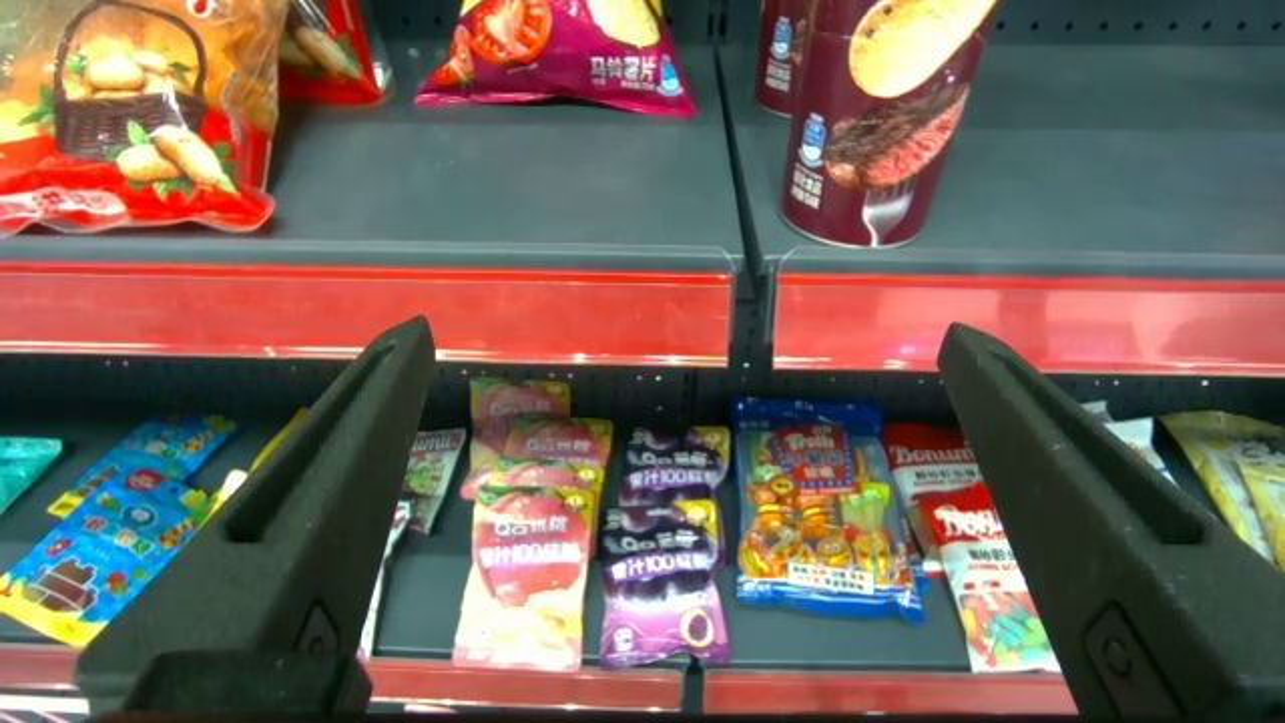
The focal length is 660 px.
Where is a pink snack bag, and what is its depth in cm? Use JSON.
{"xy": [537, 49], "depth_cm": 36.8}
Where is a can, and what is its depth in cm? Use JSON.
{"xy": [894, 49], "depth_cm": 23.2}
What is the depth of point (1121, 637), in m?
0.08
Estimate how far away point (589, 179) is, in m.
0.33
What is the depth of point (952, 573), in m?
0.59
